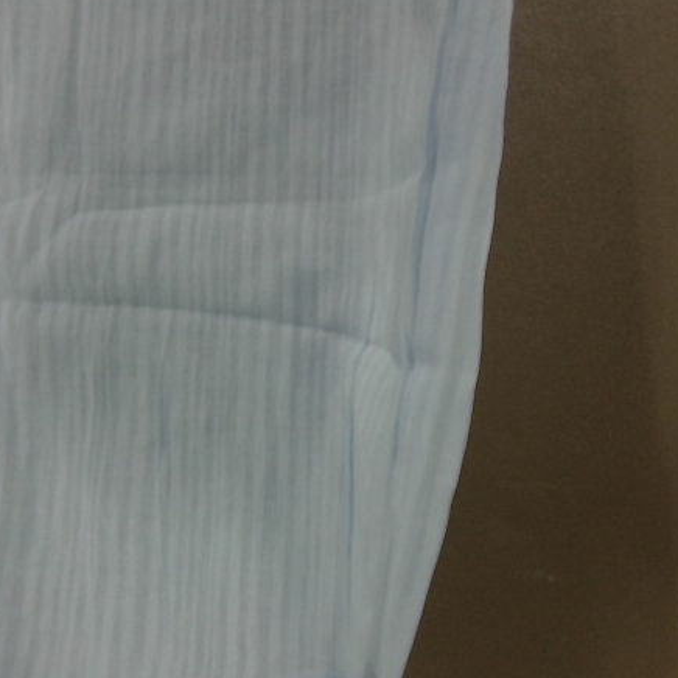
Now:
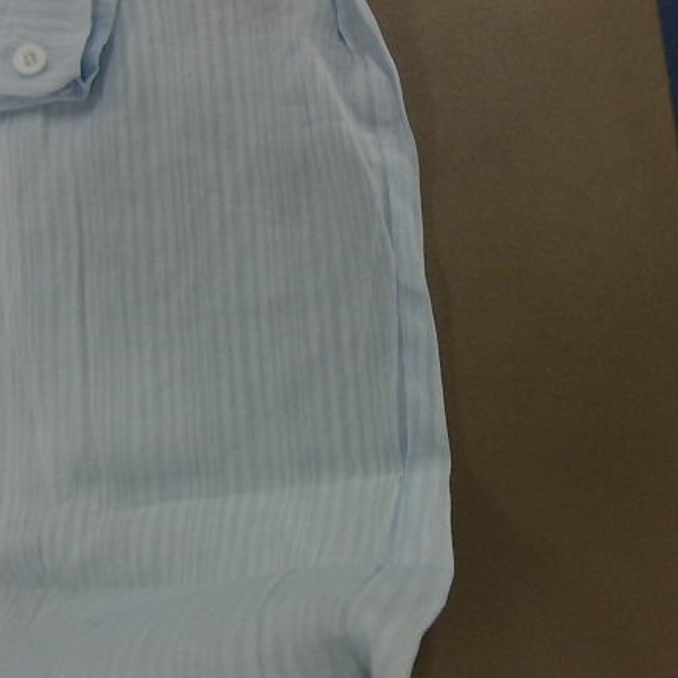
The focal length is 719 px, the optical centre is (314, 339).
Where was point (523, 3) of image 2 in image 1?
out of view
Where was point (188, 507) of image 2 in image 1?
[193, 214]
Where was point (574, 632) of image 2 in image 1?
[656, 407]
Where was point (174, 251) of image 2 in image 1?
out of view
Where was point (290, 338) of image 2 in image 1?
[347, 18]
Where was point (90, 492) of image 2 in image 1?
[67, 183]
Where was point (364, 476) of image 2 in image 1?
[421, 196]
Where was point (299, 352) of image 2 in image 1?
[357, 36]
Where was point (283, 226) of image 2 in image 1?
out of view
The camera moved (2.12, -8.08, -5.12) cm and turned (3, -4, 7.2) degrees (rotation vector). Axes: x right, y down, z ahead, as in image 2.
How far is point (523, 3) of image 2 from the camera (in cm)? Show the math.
Same point in image 1: out of view, so can't triangulate
Depth ~ 26.0 cm
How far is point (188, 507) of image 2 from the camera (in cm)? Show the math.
Same point in image 1: (193, 214)
Lens distortion: small
Corrected for the turn = (193, 214) rotated by (-3, 4, -7.2) degrees = (233, 266)
Parallax in y = 266 - 507 = -241 px
Pixels from centre = 266 - 339 = -73 px
Depth = (focal length * move down - pixels from centre * move ahead) / parallax = (719 * (-8.08) - (-73) * (-5.12)) / (-241) = (-5809.52 - 373.76) / (-241) = -6183.28 / (-241) = 25.7 cm
